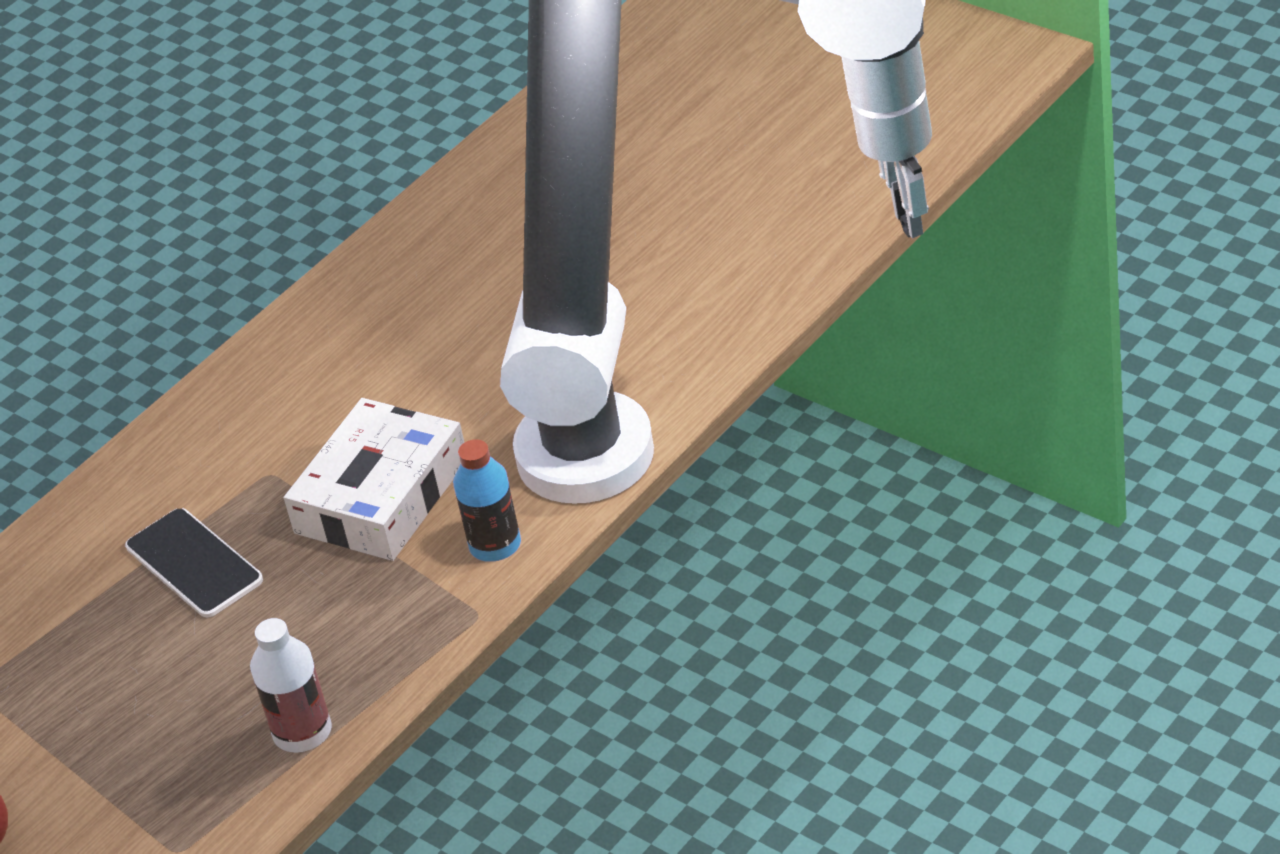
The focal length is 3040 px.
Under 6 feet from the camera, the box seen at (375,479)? Nope.
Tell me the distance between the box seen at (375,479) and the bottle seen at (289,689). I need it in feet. Approx. 1.0 feet.
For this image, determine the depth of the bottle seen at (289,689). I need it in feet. Approx. 9.4 feet.
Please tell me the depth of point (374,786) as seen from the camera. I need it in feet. Approx. 12.9 feet.
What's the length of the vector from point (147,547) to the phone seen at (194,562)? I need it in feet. Approx. 0.2 feet.
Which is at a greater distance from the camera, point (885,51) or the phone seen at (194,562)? The phone seen at (194,562).
